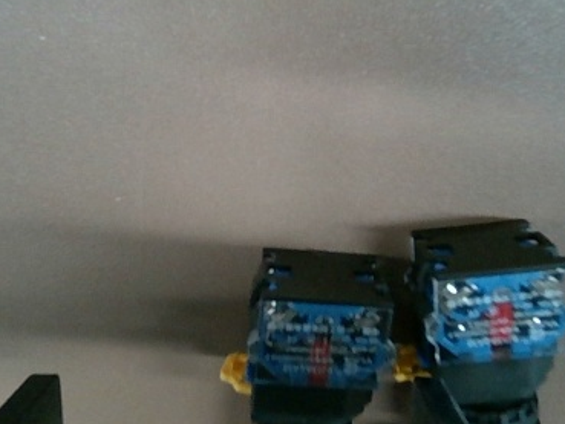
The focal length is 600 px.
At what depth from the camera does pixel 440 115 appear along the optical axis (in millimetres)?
153

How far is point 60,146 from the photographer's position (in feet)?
0.509

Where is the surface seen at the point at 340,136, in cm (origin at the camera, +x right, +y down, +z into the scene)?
(1.5, -2.0, 15.5)

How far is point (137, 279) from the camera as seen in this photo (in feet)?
0.563

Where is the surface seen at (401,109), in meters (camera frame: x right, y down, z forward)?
(0.031, -0.026, 0.152)

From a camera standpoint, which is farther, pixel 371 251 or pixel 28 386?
pixel 371 251

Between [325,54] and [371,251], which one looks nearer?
[325,54]

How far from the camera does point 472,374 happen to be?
15.2 centimetres

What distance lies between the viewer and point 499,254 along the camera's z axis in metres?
0.149

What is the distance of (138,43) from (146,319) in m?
0.081

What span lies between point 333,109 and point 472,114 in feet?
0.118

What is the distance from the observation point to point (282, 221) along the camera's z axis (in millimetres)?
165

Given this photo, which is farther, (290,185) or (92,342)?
(92,342)

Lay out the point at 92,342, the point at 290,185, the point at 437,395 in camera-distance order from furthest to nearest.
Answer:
the point at 92,342 → the point at 290,185 → the point at 437,395

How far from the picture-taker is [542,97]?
0.151 m

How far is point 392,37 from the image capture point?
0.474 feet

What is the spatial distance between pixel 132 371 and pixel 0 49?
101mm

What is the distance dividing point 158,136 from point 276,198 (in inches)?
1.39

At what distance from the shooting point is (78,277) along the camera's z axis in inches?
6.74

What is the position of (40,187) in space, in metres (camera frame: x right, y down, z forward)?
(-0.066, -0.007, 0.160)

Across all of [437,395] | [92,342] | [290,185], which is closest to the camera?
[437,395]

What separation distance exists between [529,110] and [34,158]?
13.0cm

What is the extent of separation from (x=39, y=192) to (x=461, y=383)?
0.122 m
